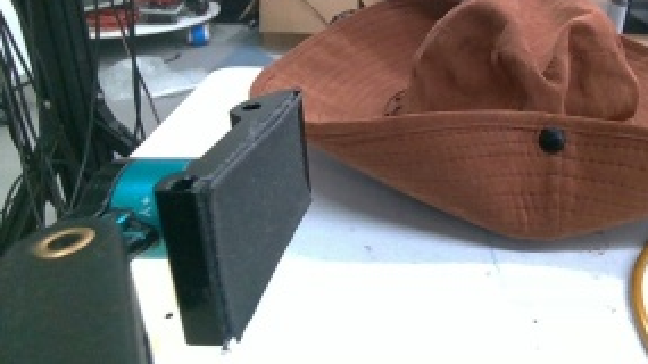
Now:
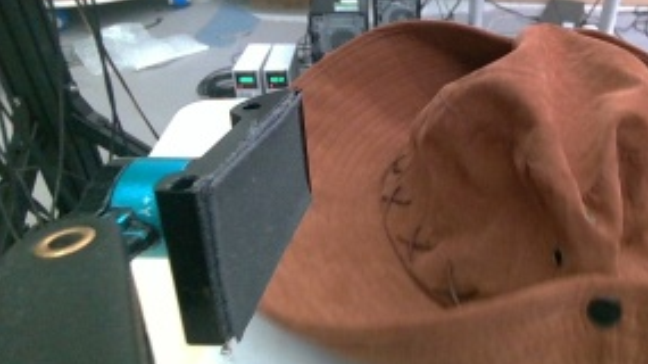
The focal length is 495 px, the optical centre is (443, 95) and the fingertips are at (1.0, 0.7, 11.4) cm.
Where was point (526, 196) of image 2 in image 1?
[499, 81]
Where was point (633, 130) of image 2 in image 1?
[583, 37]
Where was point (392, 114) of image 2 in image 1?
[397, 69]
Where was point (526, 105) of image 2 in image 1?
[500, 13]
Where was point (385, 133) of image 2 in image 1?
[390, 81]
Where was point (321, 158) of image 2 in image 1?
[335, 90]
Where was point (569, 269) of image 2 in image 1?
[526, 109]
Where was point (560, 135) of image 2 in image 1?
[526, 35]
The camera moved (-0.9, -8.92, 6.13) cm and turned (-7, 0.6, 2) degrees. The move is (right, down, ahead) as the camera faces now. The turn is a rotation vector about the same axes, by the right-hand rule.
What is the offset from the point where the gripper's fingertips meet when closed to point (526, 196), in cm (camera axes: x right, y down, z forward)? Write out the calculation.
In image 1: (499, 81)
Lens distortion: small
Corrected for the turn = (499, 81) rotated by (7, -0.6, -2) degrees = (493, 18)
Parallax in y = 18 - 196 = -178 px
Pixels from centre = 18 - 95 = -77 px
Depth = (focal length * move down - pixels from centre * move ahead) / parallax = (495 * (-8.92) - (-77) * 6.13) / (-178) = (-4415.4 - (-472.01)) / (-178) = -3943.39 / (-178) = 22.2 cm
Right of the camera = (x - centre x) * depth / focal length = (526 - 443) * 22.2 / 495 = 3.7 cm
Down from the camera = (y - centre y) * depth / focal length = (196 - 95) * 22.2 / 495 = 4.5 cm
Offset = (right, down, depth) - fingertips = (3.7, 4.5, 22.2) - (1.0, 0.7, 11.4) = (2.7, 3.8, 10.8) cm
If I closed now, would that point be between the fingertips? no
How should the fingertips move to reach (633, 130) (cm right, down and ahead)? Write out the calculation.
In image 1: (583, 37)
Lens distortion: small
Corrected for the turn = (583, 37) rotated by (7, -0.6, -2) degrees = (577, -30)
Parallax in y = -30 - 130 = -160 px
Pixels from centre = -30 - 95 = -125 px
Depth = (focal length * move down - pixels from centre * move ahead) / parallax = (495 * (-8.92) - (-125) * 6.13) / (-160) = (-4415.4 - (-766.25)) / (-160) = -3649.15 / (-160) = 22.8 cm
Right of the camera = (x - centre x) * depth / focal length = (633 - 443) * 22.8 / 495 = 8.8 cm
Down from the camera = (y - centre y) * depth / focal length = (130 - 95) * 22.8 / 495 = 1.6 cm
Offset = (right, down, depth) - fingertips = (8.8, 1.6, 22.8) - (1.0, 0.7, 11.4) = (7.8, 0.9, 11.4) cm
If I closed now, would that point be between the fingertips? no
